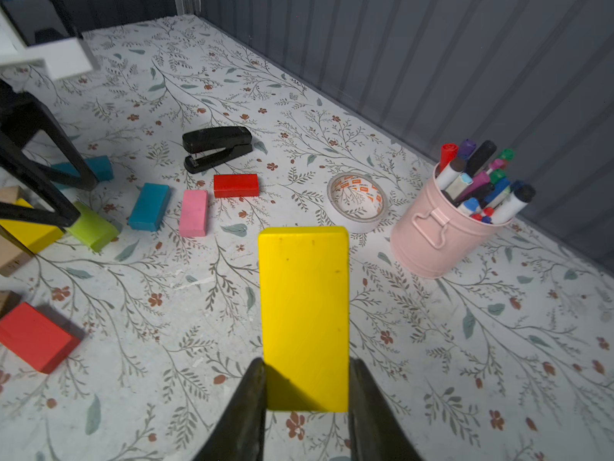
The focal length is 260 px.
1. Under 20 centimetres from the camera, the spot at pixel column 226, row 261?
Nope.
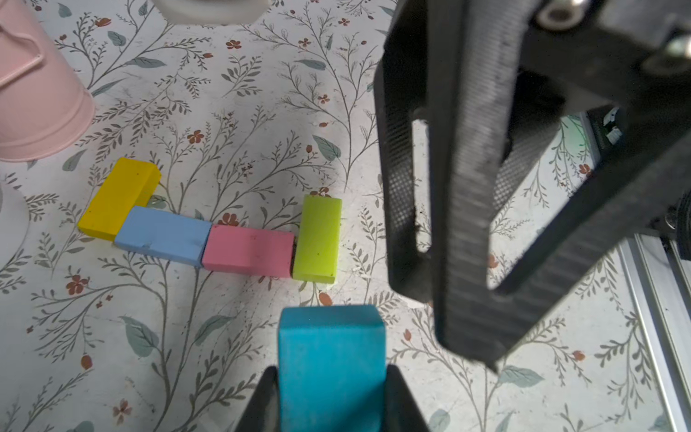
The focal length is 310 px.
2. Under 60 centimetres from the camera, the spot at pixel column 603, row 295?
Yep.
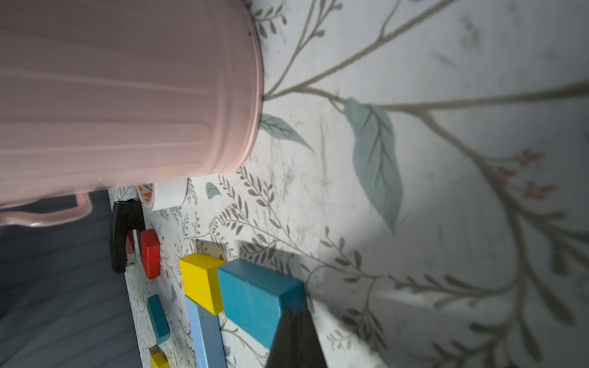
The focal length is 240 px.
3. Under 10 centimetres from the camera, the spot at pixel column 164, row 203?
Nope.
